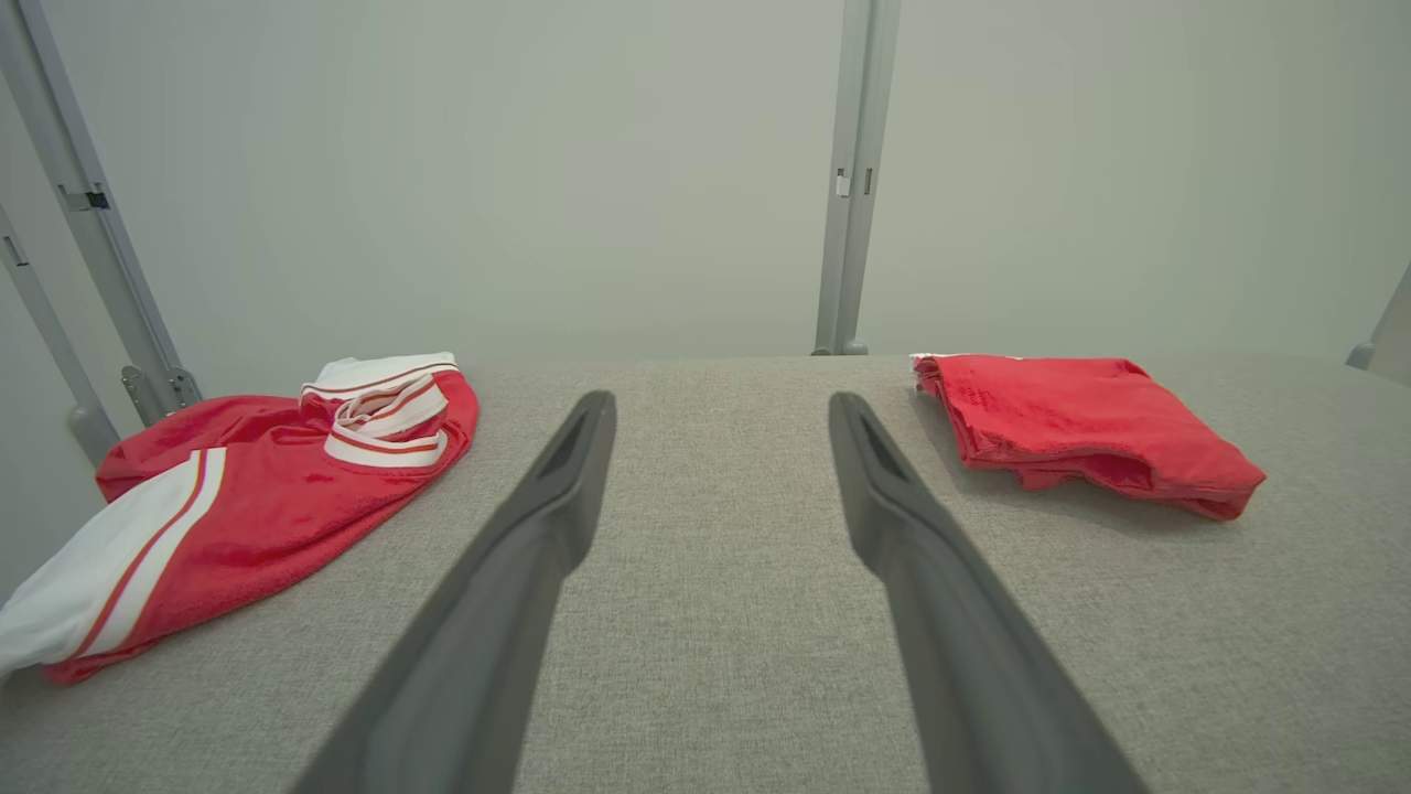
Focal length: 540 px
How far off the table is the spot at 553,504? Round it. 17 cm
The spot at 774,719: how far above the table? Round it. 0 cm
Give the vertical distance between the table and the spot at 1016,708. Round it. 17 cm
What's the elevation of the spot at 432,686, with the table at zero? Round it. 17 cm
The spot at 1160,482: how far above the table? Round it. 4 cm
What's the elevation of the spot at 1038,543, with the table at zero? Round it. 0 cm
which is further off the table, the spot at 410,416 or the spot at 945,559 The spot at 945,559
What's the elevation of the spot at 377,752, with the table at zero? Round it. 17 cm
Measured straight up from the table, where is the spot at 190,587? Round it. 2 cm
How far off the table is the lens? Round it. 22 cm
